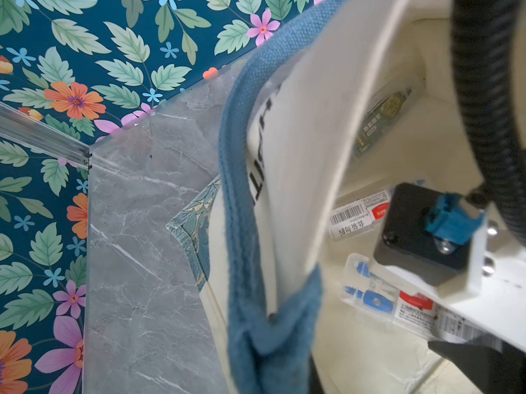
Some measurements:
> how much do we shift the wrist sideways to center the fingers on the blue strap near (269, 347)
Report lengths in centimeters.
left: 0.5
